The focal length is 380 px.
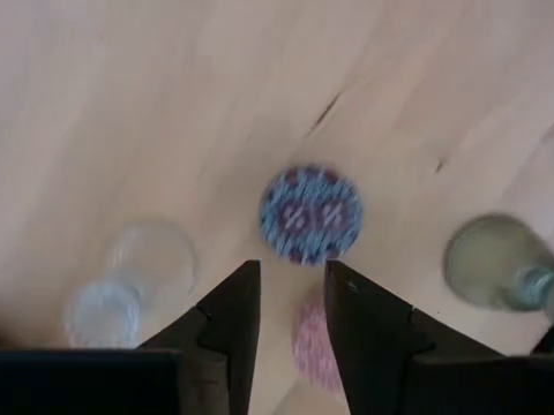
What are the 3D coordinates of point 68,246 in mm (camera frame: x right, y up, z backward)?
(-150, -28, -260)

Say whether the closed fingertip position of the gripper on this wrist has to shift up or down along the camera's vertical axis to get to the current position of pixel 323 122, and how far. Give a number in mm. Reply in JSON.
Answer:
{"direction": "up", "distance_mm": 78}

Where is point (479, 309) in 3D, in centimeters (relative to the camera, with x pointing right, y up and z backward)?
(15.0, -7.6, -28.4)

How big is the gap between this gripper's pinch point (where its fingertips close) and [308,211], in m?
0.115

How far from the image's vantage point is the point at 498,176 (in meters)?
0.269

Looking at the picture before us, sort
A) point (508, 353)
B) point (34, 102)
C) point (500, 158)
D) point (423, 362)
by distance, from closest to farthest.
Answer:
point (423, 362)
point (34, 102)
point (500, 158)
point (508, 353)

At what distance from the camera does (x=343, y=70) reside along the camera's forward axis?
0.827 ft

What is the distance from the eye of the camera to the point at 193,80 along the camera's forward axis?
24.8 centimetres

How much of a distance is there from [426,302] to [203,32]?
24.6cm

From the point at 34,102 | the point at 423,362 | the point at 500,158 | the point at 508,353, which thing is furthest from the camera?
the point at 508,353

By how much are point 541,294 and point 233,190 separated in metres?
0.206

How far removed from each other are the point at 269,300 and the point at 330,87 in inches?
6.14

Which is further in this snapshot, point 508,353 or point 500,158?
point 508,353

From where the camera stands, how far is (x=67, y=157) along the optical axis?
0.821ft

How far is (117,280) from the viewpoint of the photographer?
266mm

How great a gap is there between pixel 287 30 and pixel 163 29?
82mm

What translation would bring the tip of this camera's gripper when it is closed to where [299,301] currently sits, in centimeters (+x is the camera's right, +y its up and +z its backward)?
(1.2, -4.9, -16.6)

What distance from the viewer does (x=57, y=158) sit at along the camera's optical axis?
0.250 meters

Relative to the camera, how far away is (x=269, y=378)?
0.284 m

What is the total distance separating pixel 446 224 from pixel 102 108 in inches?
9.95

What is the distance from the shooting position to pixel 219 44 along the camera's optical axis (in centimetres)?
24.5

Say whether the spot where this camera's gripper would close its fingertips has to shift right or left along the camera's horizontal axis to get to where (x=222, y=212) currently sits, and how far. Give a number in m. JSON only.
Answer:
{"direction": "left", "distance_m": 0.043}

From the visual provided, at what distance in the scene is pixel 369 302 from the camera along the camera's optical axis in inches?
3.08

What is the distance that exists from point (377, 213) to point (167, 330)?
22.4 cm

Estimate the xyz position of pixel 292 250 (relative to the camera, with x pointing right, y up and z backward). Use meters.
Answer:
(0.009, -0.026, -0.229)

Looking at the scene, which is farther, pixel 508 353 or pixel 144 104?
pixel 508 353
